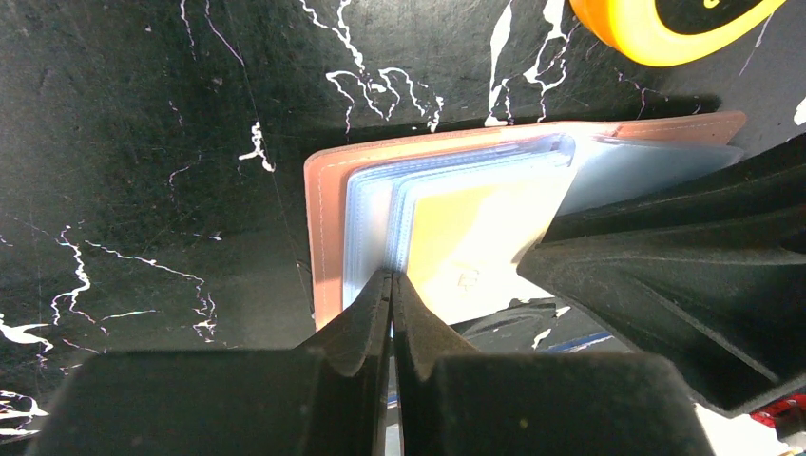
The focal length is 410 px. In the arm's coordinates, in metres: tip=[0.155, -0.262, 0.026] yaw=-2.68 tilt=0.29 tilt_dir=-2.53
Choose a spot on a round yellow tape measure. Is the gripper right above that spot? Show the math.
Round yellow tape measure: pixel (664, 32)
Where the gripper would land: (379, 254)
Error right in the image ≈ 0.062 m
Error up in the image ≈ 0.086 m
Image right, in the arm's axes = (cos(yaw), sin(yaw)) = (cos(-2.68), sin(-2.68)) = (-0.895, -0.445)
Image up, in the arm's axes = (-sin(yaw), cos(yaw)) = (0.445, -0.895)
Move = error right * image right + error up * image up = 0.062 * (-0.895, -0.445) + 0.086 * (0.445, -0.895) = (-0.017, -0.105) m
Target = tip + move = (0.155, -0.262) + (-0.017, -0.105) = (0.138, -0.367) m
Length of the move = sqrt((-0.017)^2 + (-0.105)^2) = 0.106 m
Lined up (within 0.02 m)? 0.106 >= 0.02, so no
